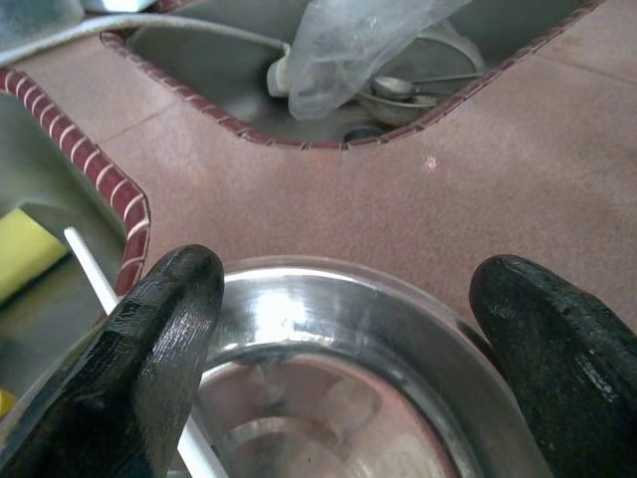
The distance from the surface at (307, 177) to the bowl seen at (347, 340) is 9.1 centimeters.
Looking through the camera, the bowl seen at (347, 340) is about 12.4 centimeters away.
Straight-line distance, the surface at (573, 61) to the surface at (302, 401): 24.9 centimeters.
